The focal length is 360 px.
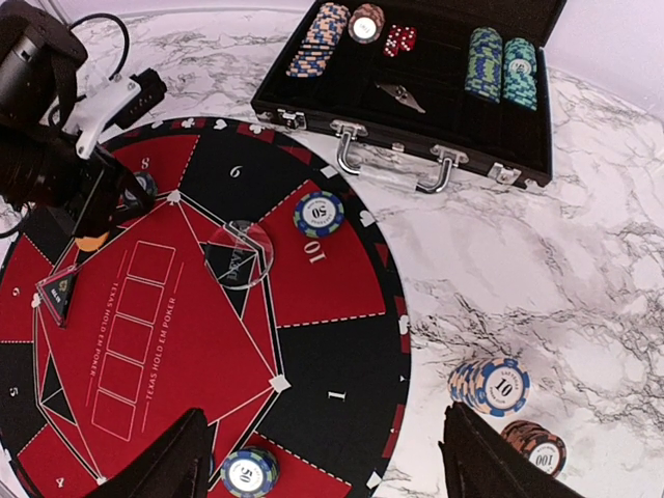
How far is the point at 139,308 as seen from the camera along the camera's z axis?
29.5 centimetres

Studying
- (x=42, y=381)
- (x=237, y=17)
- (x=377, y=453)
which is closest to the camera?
(x=377, y=453)

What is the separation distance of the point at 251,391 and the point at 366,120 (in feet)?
0.826

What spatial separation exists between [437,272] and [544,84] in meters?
0.250

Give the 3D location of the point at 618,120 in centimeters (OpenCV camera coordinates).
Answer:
(38.9, -16.5, 33.9)

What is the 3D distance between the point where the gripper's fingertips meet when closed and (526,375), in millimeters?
178

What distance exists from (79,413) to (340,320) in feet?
0.881

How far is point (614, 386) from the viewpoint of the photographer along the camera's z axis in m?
0.239

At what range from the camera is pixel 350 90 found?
34.2 centimetres

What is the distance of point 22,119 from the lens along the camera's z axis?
15.3 centimetres

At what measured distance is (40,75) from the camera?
0.469 ft

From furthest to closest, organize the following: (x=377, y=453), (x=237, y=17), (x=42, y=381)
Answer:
(x=237, y=17) → (x=42, y=381) → (x=377, y=453)

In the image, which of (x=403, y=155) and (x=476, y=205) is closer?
(x=476, y=205)

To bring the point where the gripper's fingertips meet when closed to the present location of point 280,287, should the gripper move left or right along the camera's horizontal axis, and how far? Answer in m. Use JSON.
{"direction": "left", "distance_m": 0.036}

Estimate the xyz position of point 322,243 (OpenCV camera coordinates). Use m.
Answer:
(-0.001, -0.003, 0.305)

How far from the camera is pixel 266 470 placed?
22.5 centimetres

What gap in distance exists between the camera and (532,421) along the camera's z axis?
240 mm

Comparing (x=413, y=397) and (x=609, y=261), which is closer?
(x=413, y=397)

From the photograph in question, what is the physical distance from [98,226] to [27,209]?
22.1 cm

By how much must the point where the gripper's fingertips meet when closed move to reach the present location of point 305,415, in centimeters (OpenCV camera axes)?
(-1.5, 7.9, 16.3)

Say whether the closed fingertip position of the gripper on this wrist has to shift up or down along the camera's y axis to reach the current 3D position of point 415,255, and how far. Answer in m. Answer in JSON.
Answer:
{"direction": "up", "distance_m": 0.044}

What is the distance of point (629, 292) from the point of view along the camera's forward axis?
0.268 meters

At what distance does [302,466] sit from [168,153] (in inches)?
12.94

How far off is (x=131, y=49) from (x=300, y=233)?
421 millimetres

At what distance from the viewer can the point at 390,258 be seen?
0.296 metres

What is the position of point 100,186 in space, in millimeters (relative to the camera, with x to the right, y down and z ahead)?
(-166, -45, 229)

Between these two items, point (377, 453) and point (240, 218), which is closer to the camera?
point (377, 453)
